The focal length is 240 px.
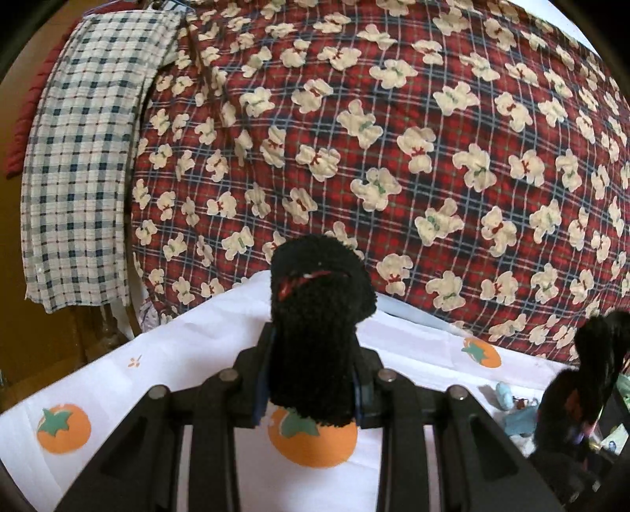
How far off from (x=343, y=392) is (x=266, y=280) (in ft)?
1.229

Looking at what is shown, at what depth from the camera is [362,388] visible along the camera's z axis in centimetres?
7.1

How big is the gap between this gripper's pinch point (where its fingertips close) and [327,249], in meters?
0.047

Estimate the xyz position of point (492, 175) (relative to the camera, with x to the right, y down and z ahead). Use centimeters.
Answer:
(27.5, -14.0, 26.2)

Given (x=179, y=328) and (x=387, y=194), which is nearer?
(x=179, y=328)

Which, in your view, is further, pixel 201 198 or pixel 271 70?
pixel 201 198

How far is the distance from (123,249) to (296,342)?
70.6 cm

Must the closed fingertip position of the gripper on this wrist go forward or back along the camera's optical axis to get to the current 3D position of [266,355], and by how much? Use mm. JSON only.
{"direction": "back", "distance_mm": 43}

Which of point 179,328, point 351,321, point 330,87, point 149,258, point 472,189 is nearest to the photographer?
point 351,321

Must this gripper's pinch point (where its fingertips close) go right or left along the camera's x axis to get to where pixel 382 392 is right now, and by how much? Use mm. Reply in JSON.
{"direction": "right", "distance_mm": 25}

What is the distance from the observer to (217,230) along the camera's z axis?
51.5 centimetres

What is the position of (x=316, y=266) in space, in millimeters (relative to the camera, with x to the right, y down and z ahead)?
(4, -1, 112)

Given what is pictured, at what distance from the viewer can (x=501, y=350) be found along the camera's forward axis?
1.067ft

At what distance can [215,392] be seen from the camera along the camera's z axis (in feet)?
0.226

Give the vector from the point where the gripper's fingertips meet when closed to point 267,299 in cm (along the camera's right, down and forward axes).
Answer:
(-6.4, 1.2, 24.4)

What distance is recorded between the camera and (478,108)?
9.29 inches

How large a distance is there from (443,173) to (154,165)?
0.665 metres

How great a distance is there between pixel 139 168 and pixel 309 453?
2.392 ft

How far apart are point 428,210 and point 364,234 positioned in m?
0.110

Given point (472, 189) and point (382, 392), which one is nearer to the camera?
point (382, 392)

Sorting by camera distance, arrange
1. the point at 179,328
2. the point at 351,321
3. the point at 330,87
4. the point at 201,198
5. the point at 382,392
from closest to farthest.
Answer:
the point at 382,392, the point at 351,321, the point at 179,328, the point at 330,87, the point at 201,198

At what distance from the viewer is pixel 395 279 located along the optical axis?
0.380 metres

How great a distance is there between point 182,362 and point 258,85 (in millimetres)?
475

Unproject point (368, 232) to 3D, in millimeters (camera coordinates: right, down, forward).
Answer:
(96, -58, 372)

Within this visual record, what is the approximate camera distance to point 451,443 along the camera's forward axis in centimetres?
4.7

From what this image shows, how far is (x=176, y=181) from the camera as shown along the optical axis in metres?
0.517

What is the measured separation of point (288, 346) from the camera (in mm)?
88
